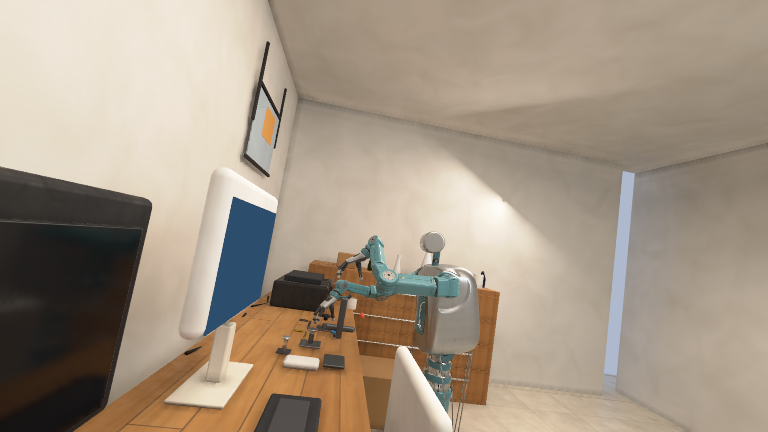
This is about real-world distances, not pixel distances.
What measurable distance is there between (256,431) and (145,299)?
82.2 centimetres

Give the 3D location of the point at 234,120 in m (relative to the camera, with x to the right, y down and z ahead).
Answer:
(-0.864, -0.552, 1.896)

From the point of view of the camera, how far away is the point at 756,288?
2.792 meters

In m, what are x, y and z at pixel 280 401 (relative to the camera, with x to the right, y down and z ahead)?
(-0.304, 0.546, 0.965)

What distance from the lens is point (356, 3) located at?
2.006 m

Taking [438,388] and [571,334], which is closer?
[438,388]

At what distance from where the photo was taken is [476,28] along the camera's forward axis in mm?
2054

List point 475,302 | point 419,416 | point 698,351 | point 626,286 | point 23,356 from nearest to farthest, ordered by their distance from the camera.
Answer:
point 23,356
point 419,416
point 475,302
point 698,351
point 626,286

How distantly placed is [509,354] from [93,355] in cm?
385.1

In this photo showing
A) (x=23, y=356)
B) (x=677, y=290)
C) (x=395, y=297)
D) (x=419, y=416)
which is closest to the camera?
(x=23, y=356)

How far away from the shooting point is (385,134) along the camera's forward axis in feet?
11.884

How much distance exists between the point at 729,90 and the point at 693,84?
0.830 ft

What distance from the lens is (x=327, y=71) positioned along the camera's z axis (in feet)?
9.451

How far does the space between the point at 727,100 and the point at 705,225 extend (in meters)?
1.481

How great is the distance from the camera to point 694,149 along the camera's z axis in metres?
3.246

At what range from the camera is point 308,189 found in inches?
136.73

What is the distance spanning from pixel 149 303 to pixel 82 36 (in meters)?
0.979

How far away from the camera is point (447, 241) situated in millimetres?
3620

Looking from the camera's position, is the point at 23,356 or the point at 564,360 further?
the point at 564,360

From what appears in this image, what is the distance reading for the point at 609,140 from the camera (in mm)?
3353

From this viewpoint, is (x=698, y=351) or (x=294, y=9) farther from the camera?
(x=698, y=351)

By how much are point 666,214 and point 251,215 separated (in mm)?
4472

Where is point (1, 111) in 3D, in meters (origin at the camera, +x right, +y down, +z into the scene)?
(-0.784, -0.214, 0.672)
